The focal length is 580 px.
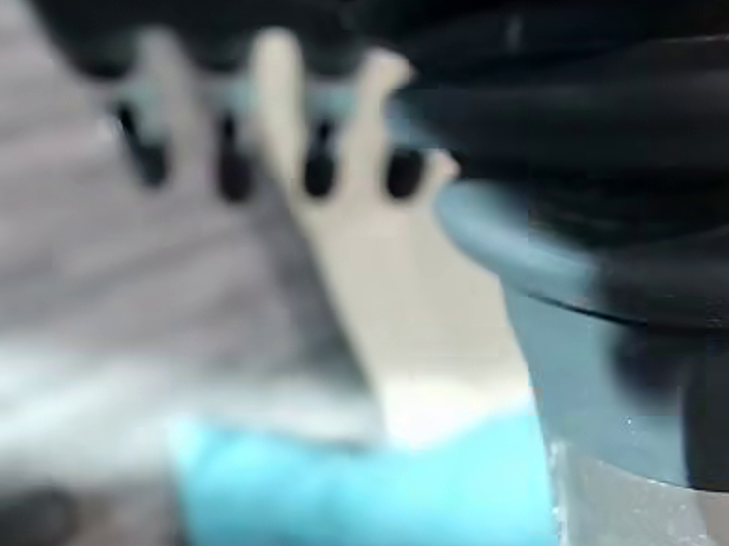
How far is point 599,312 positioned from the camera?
8.4 cm

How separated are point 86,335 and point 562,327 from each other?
614 millimetres

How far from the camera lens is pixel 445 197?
0.294ft

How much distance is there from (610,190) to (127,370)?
62.1cm

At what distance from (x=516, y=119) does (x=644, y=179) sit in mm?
16

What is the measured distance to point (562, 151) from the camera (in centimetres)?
7.0

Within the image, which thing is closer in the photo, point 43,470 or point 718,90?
point 718,90

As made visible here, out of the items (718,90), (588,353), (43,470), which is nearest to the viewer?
(718,90)

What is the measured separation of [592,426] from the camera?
0.319 feet

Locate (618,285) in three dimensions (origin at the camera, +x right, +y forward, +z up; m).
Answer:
(0.032, 0.079, -0.002)

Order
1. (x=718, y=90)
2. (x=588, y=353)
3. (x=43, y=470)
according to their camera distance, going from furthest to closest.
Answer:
(x=43, y=470) → (x=588, y=353) → (x=718, y=90)

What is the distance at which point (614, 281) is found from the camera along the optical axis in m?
0.079

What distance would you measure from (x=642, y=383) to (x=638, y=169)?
1.41 inches

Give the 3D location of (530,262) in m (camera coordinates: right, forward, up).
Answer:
(0.023, 0.084, 0.001)

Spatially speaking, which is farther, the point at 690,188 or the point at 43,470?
the point at 43,470

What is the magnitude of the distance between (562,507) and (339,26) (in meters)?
0.096

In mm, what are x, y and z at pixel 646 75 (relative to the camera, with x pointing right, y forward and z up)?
(28, 63, 20)

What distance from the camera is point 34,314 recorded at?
58.5 centimetres

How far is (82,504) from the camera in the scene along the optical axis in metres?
0.550

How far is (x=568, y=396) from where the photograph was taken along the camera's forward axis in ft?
0.317

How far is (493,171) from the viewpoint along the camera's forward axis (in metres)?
0.080

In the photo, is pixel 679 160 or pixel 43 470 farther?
pixel 43 470
